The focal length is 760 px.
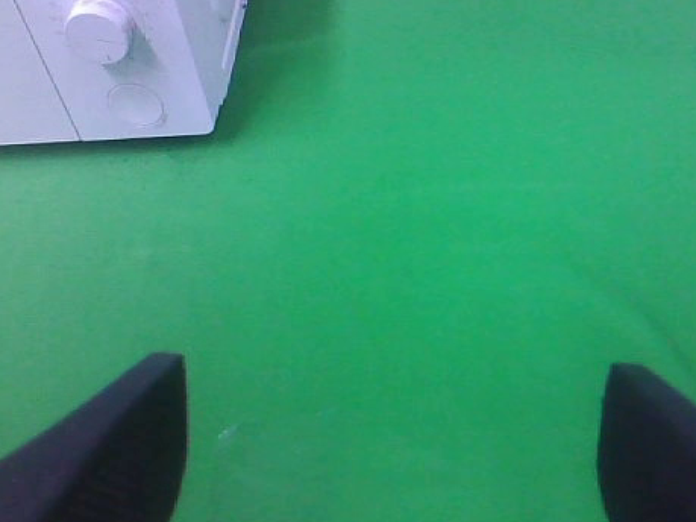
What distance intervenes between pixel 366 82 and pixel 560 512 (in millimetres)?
347

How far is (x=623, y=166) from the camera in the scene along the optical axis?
491mm

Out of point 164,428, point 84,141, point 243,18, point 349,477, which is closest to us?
point 164,428

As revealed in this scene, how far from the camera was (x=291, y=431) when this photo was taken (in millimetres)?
398

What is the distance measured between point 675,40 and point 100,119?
432mm

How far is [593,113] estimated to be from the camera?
528 mm

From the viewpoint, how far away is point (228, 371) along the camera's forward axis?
1.394ft

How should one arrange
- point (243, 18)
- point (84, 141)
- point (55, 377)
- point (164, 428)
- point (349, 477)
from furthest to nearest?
1. point (243, 18)
2. point (84, 141)
3. point (55, 377)
4. point (349, 477)
5. point (164, 428)

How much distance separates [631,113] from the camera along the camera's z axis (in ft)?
1.717

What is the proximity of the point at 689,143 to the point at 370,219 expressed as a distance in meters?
0.223

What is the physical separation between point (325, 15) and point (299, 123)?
0.140m

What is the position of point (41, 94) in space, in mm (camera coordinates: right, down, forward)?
(-200, -110, 511)

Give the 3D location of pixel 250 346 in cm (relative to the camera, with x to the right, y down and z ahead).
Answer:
(-5.4, 4.8, 43.4)

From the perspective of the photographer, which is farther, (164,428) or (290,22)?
(290,22)

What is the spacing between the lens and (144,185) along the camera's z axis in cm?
52.8

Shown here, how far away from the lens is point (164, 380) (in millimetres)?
107

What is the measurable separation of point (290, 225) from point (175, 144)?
12.3 centimetres

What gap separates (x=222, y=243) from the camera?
486 mm

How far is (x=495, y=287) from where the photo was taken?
0.440 m

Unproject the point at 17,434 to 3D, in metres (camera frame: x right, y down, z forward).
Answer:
(-0.170, 0.089, 0.416)

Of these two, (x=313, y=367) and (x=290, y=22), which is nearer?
(x=313, y=367)

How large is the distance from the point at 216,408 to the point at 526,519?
6.58 inches

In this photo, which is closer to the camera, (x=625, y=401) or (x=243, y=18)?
(x=625, y=401)
